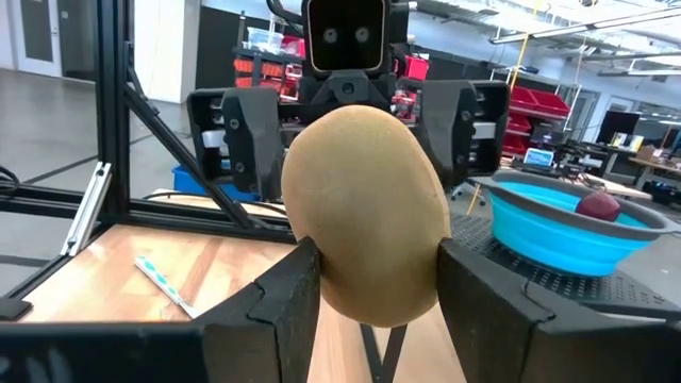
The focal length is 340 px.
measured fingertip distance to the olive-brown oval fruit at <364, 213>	1.9 centimeters
